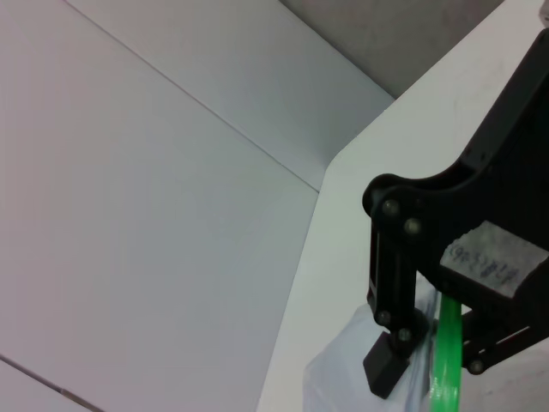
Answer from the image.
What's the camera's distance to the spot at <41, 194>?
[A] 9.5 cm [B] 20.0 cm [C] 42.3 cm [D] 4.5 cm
[C]

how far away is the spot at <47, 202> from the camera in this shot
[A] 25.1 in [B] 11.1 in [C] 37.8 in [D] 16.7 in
[D]

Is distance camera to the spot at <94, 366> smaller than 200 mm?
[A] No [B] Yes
[A]

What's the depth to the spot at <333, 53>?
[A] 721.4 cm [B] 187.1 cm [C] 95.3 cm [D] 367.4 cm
[C]

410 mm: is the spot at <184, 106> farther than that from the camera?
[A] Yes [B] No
[A]

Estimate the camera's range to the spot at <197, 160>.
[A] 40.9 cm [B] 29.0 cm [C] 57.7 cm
[C]

